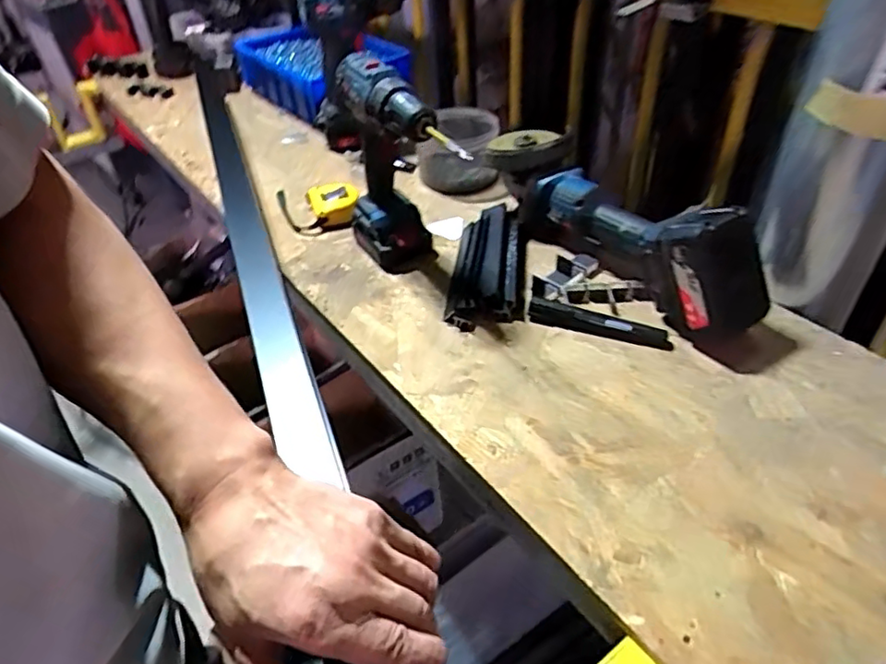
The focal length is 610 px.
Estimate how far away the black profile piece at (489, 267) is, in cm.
70.6
